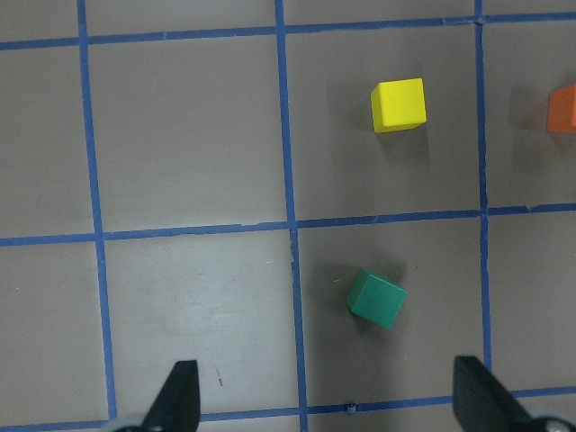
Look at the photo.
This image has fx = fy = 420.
A string stretched from the spot at x=295, y=373 to the spot at x=83, y=351 would measure 27 centimeters.
The spot at x=295, y=373 lies at roughly 53 centimeters from the camera.
The spot at x=133, y=155 has a depth from the camera of 51 centimeters.
The depth of the spot at x=454, y=61 is 51 centimeters.
The spot at x=265, y=96 sits 51 centimeters from the camera.
Seen from the camera, the spot at x=23, y=277 lies at a depth of 51 centimeters.
The distance from the spot at x=133, y=155 to the spot at x=454, y=61 is 41 centimeters.
The camera sees the spot at x=384, y=149 at a depth of 52 centimeters.
